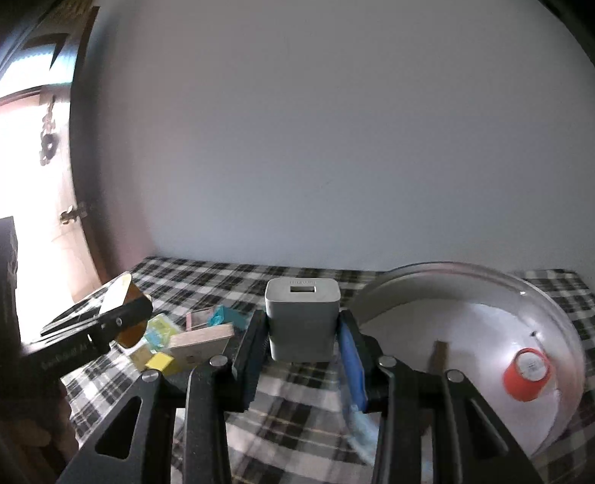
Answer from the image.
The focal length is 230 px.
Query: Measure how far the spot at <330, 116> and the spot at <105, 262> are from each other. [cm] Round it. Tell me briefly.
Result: About 103 cm apart.
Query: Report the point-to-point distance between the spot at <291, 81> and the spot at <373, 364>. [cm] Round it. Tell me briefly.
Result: Straight line: 40 cm.
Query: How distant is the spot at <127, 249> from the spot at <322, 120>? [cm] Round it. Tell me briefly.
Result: Around 74 cm.
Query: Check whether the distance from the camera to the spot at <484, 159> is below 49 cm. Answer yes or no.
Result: Yes.
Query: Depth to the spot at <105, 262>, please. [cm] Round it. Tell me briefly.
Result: Somewhere near 77 cm.
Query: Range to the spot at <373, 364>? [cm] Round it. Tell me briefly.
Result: Somewhere near 7 cm.
